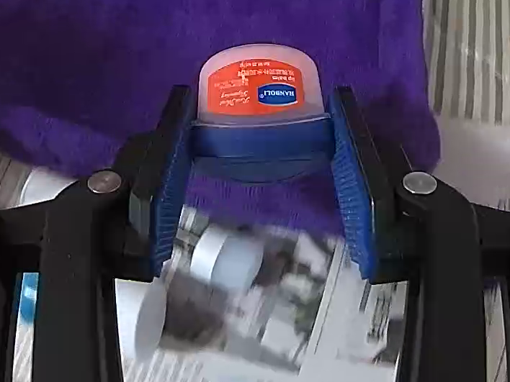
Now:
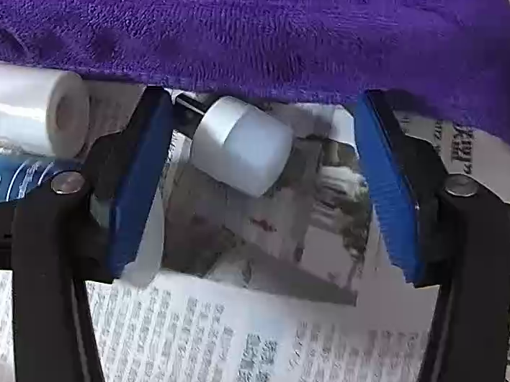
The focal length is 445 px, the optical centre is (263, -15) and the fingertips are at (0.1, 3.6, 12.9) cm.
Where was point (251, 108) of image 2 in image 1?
[235, 233]
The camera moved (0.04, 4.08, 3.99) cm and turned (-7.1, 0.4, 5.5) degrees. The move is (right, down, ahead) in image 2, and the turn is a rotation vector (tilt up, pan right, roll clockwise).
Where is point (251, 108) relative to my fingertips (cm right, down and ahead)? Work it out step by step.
Same point in image 1: (235, 233)
Lens distortion: too large to triangulate
Depth: about 11.7 cm
Right of the camera = (x - centre x) * depth / focal length = (251 - 263) * 11.7 / 445 = -0.3 cm
Down from the camera = (y - centre y) * depth / focal length = (108 - (-15)) * 11.7 / 445 = 3.2 cm
Offset = (right, down, depth) - fingertips = (-0.3, 3.2, 11.7) - (0.1, 3.6, 12.9) = (-0.4, -0.4, -1.2) cm
Would the fingertips close on that exact spot? yes
